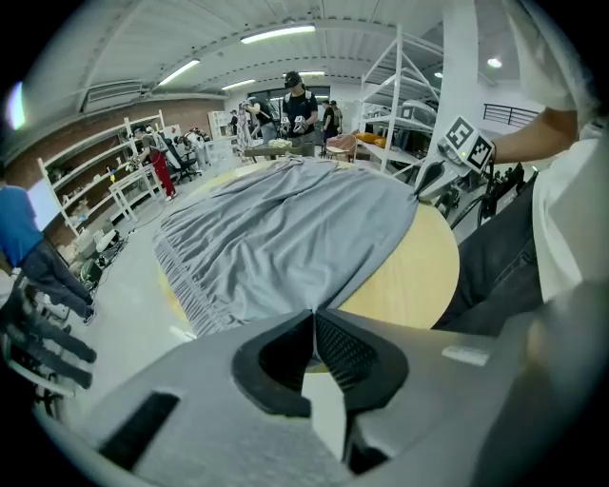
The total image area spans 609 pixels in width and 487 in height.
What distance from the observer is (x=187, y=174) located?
2.78 metres

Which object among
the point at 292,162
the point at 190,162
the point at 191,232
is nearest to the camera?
the point at 191,232

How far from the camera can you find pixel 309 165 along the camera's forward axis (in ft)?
1.33

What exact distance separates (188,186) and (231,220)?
355.5 cm

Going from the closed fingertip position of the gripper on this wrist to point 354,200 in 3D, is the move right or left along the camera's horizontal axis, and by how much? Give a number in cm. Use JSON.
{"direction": "right", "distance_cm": 7.3}

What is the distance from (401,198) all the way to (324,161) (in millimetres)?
298

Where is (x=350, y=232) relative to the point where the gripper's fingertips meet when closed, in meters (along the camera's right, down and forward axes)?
(0.047, -0.060, 0.079)

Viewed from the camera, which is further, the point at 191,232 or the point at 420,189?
the point at 420,189

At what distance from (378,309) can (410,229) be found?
15.3cm

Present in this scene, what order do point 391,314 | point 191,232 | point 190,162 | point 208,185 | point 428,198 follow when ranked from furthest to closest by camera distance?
point 190,162 > point 208,185 > point 428,198 > point 191,232 > point 391,314

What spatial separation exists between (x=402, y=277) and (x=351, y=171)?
0.34 m

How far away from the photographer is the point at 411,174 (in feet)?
3.56

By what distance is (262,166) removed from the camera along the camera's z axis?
391mm

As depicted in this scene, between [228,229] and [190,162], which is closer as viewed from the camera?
[228,229]

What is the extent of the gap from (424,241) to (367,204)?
11.5 cm

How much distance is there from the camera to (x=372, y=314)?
0.369 feet

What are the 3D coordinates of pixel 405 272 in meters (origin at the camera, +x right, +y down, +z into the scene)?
(0.110, 0.040, 0.143)

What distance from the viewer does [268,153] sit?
4.082 ft

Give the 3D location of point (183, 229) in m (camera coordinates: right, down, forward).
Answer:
(-0.187, -0.011, 0.169)

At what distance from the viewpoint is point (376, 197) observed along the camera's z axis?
0.876 ft

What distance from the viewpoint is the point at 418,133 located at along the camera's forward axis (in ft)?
5.01

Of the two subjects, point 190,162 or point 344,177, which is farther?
point 190,162

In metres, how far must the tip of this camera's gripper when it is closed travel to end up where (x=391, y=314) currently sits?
0.07

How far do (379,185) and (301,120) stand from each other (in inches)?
61.90

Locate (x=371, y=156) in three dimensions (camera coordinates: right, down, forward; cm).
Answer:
(181.6, -240.0, 369.4)

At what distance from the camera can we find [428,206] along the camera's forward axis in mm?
263
